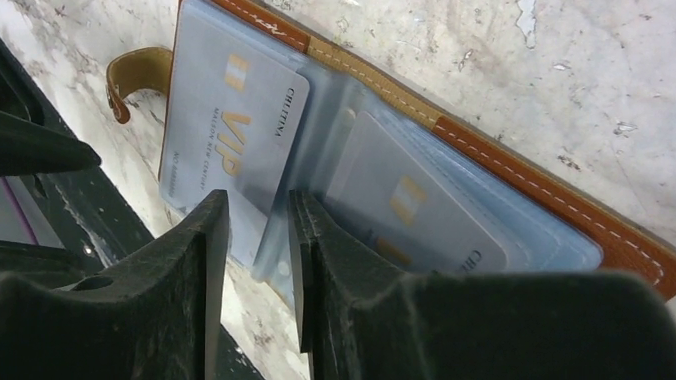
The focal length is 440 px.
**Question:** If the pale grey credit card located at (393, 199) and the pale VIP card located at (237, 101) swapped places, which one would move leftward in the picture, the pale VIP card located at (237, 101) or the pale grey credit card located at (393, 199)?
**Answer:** the pale grey credit card

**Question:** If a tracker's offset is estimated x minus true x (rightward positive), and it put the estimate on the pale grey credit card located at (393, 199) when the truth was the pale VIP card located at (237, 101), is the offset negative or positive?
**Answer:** positive

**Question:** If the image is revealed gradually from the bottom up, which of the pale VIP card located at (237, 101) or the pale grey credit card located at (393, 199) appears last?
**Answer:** the pale VIP card

